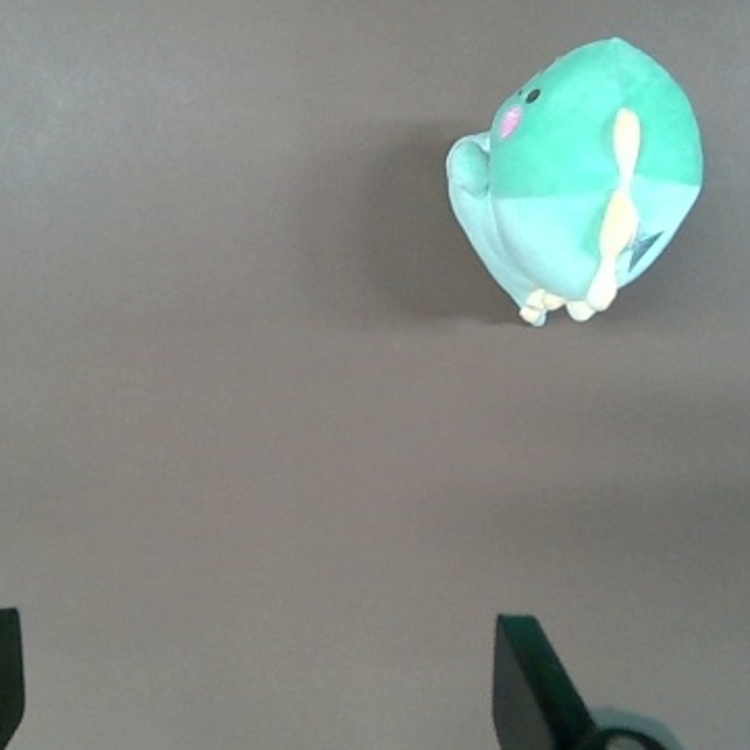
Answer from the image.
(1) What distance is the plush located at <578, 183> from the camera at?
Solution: 380 millimeters
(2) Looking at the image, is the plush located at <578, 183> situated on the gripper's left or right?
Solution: Right
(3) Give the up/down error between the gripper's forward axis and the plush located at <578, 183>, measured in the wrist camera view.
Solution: 109 millimeters up
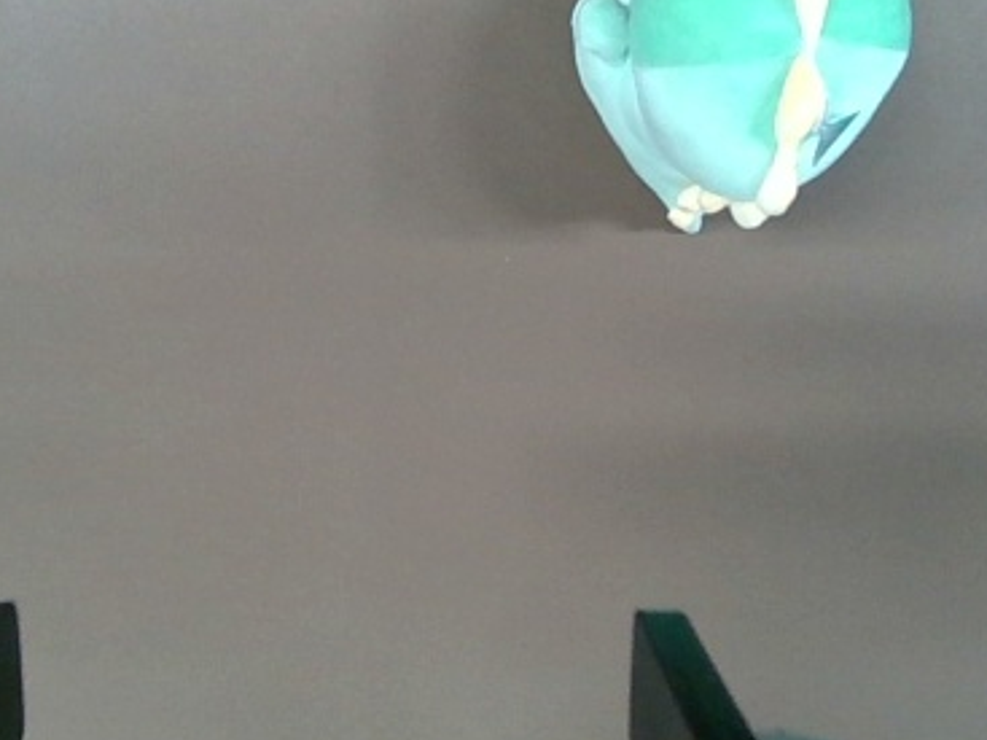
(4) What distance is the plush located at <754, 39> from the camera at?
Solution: 370 millimeters
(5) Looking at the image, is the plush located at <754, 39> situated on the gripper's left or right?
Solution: Right
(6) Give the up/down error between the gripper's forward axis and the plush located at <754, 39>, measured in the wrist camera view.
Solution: 113 millimeters up
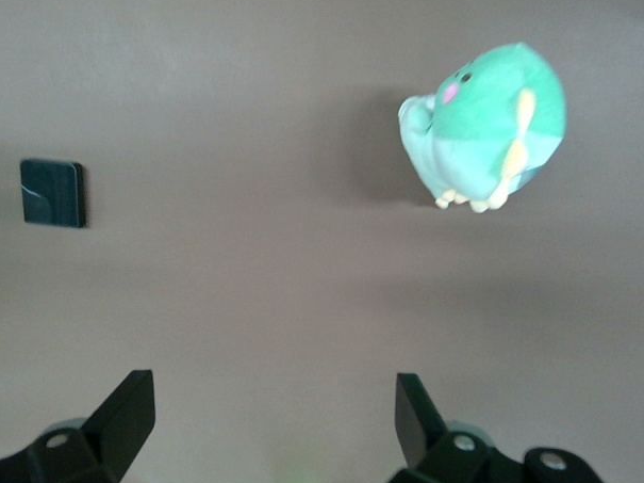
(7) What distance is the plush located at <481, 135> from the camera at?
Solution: 327 millimeters
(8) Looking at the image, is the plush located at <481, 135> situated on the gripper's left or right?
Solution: Right
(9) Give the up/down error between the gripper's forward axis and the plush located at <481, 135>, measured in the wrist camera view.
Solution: 117 millimeters up
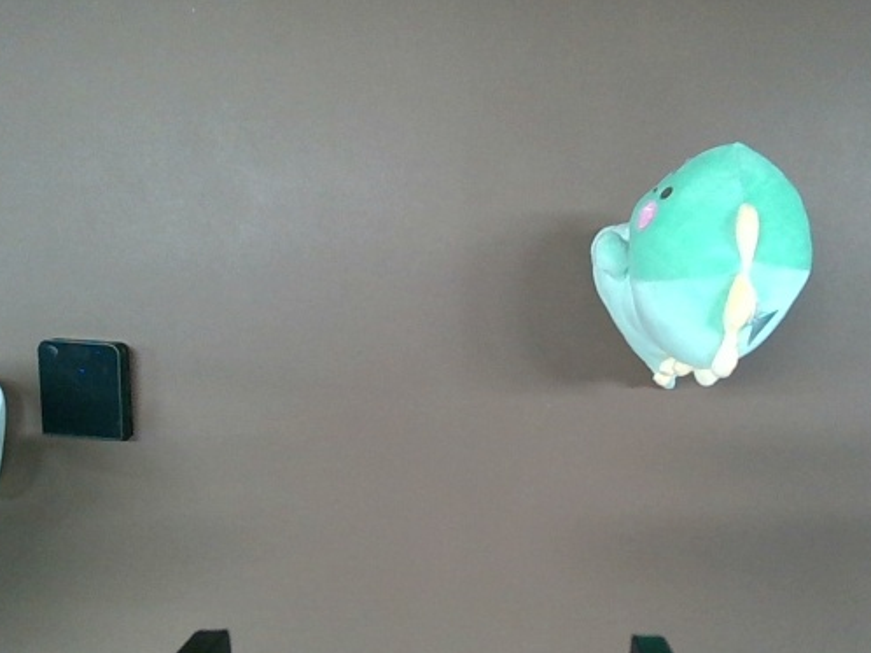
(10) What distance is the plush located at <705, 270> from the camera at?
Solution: 371 millimeters
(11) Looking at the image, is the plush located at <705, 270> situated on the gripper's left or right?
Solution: Right
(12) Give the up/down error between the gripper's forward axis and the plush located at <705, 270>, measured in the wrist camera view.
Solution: 109 millimeters up
